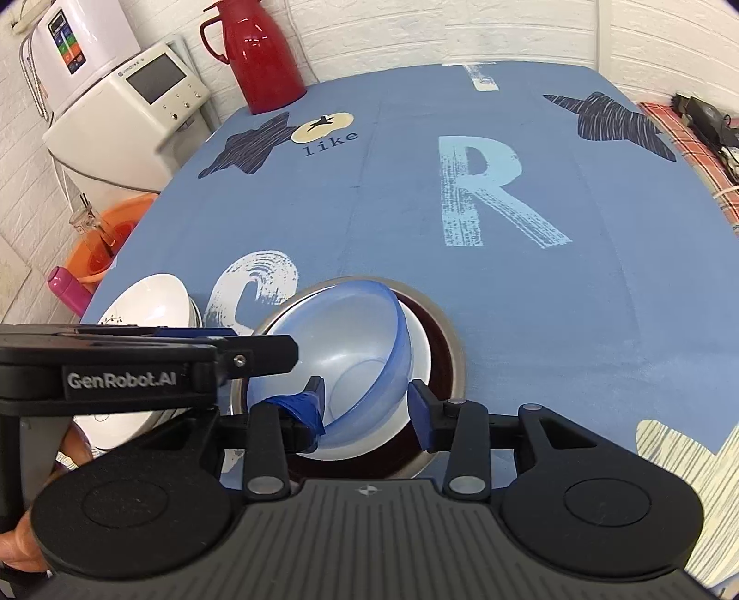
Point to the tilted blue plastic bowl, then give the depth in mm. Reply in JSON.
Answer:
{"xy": [364, 341], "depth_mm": 165}

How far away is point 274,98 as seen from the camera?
0.629 m

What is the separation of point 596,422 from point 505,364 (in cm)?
7.8

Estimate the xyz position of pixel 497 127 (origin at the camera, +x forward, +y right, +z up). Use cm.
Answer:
(39.9, 17.3, 23.3)

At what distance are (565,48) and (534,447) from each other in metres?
0.832

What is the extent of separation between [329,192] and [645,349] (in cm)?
35.6

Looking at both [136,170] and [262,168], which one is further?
[136,170]

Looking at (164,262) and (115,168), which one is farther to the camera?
(115,168)

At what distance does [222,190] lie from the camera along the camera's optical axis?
46.7cm

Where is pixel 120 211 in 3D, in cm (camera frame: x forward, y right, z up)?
(76.7, -70.2, 25.4)

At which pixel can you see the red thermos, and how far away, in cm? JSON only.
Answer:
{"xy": [263, 55], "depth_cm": 55.7}

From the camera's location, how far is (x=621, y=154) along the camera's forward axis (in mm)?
319

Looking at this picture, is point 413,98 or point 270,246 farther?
point 413,98

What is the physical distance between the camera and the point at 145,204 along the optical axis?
0.737 meters

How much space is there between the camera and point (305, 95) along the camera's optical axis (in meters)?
0.654

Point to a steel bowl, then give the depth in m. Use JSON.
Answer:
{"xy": [455, 355], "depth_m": 0.184}

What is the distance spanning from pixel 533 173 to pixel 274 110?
56.8cm

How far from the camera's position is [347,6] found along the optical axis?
20.92 inches

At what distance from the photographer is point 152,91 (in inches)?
21.67

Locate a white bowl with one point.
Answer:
(418, 350)

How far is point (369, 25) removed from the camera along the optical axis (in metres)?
0.566
